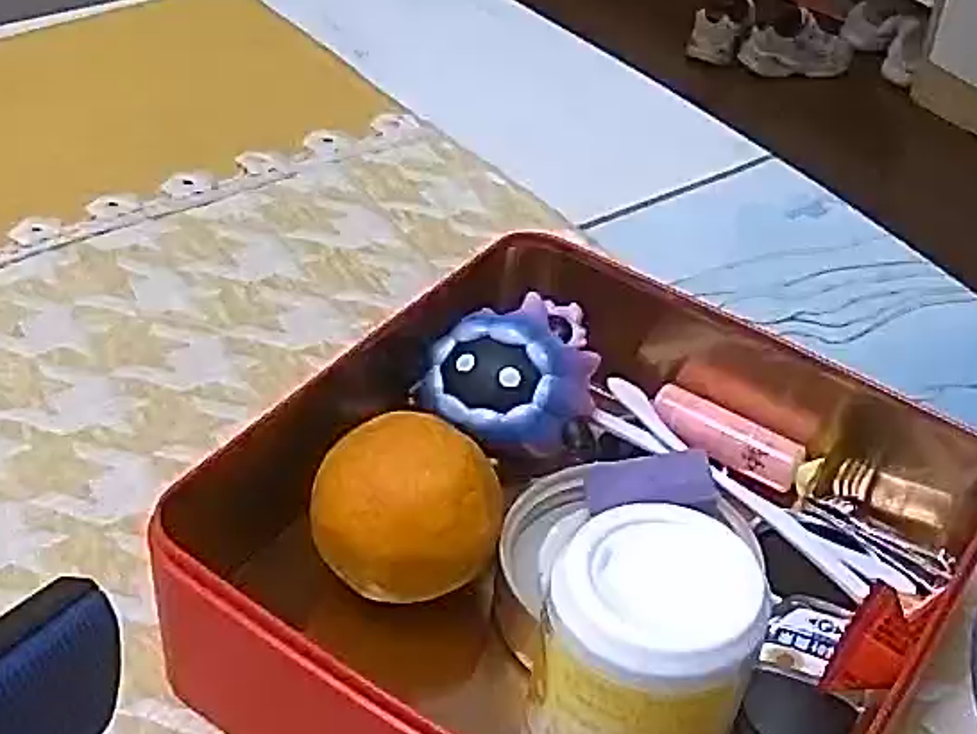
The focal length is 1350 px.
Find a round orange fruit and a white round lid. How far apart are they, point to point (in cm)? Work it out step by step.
Round orange fruit: at (407, 502), depth ~ 35.1 cm
White round lid: at (655, 591), depth ~ 25.8 cm
Difference across the image ~ 5.9 cm
Depth difference = 35.1 - 25.8 = 9.3 cm
Total distance = sqrt(difference across the image**2 + depth difference**2) = sqrt(5.9**2 + 9.3**2) = 11.0 cm
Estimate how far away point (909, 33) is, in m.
2.325
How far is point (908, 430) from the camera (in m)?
0.403
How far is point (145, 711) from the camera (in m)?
0.346
